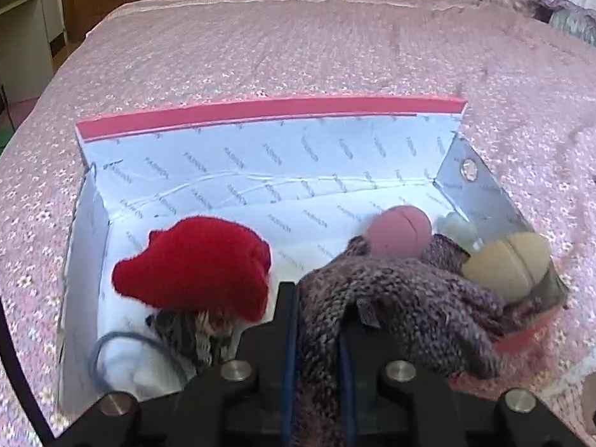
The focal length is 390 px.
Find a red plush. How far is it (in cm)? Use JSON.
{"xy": [207, 263], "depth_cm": 17.2}
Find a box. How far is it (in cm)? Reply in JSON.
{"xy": [303, 171], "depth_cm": 29.6}
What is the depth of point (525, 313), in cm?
18.4
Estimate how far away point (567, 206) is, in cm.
32.1
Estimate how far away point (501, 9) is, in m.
1.21
